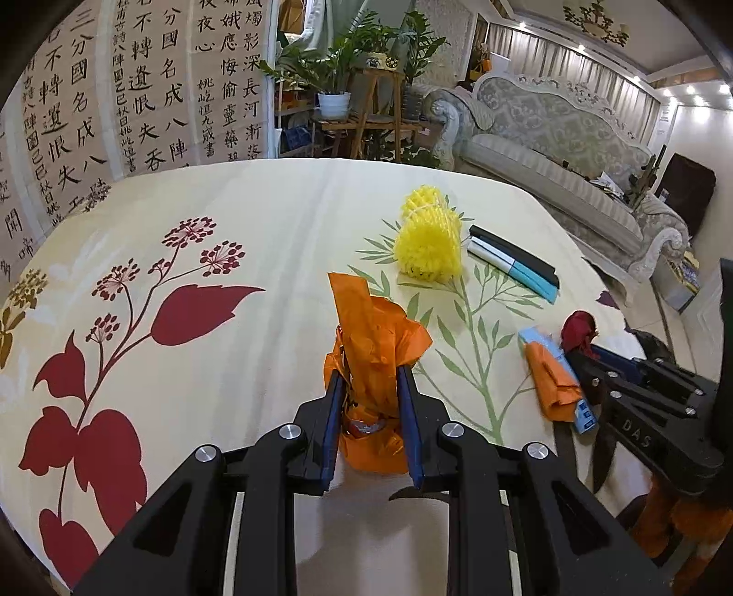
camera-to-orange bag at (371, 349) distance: 0.103 m
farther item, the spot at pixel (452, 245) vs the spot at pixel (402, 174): the spot at pixel (402, 174)
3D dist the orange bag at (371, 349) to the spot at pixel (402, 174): 0.316 m
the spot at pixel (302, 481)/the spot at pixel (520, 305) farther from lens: the spot at pixel (520, 305)
